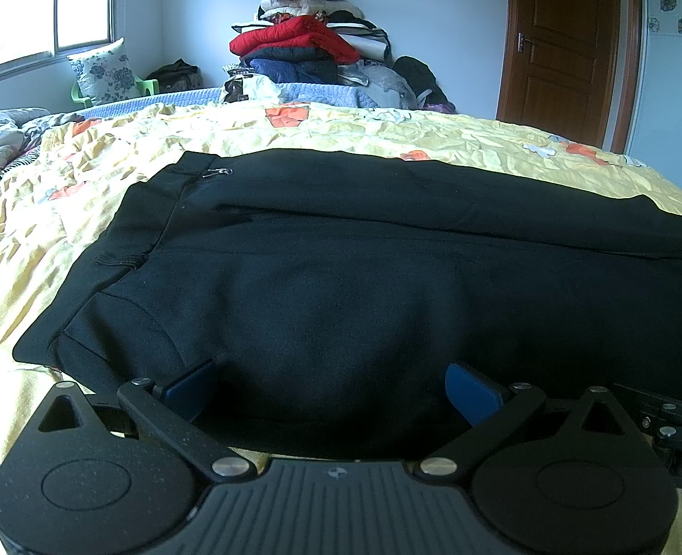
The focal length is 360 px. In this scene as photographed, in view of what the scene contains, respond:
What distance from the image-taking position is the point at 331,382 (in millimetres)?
145

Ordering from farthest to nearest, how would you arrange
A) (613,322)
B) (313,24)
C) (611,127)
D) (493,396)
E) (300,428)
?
1. (611,127)
2. (313,24)
3. (613,322)
4. (300,428)
5. (493,396)

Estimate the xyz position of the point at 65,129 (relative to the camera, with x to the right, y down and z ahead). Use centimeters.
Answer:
(-65.7, -35.7, 60.4)

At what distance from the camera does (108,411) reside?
0.078 metres

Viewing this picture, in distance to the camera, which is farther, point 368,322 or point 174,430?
point 368,322

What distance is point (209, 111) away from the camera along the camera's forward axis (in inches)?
25.75

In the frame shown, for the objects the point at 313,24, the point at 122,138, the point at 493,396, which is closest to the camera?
the point at 493,396

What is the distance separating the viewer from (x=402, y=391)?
0.142 m

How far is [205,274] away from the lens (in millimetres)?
197

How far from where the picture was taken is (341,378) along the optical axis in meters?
0.146

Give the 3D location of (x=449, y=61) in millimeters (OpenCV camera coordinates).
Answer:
(749, -1485, 2038)

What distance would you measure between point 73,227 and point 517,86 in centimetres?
261.1

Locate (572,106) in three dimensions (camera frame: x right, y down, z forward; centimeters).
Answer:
(168.0, -124.2, 194.4)

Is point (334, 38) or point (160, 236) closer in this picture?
point (160, 236)

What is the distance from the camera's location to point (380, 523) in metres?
0.046

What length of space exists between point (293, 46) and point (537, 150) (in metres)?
1.511

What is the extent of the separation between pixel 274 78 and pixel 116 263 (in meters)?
1.695

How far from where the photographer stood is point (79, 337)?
0.145 m

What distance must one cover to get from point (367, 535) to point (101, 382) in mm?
137

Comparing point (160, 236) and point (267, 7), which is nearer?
point (160, 236)

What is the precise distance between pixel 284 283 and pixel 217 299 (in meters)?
0.038

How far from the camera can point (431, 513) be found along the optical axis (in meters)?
0.048

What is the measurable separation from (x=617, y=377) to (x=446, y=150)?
36.3cm
